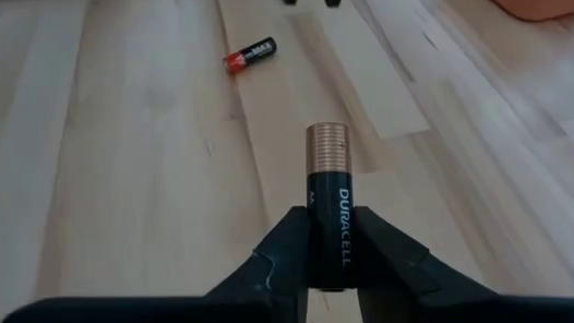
What's the biggest dimension of the Duracell battery, in inches?
Answer:
1.9
How about the Duracell battery, does it exceed 1 inch across? Yes or no?
Answer:
No.
Depth of the Duracell battery from the viewer, in inches?
Answer:
3.9
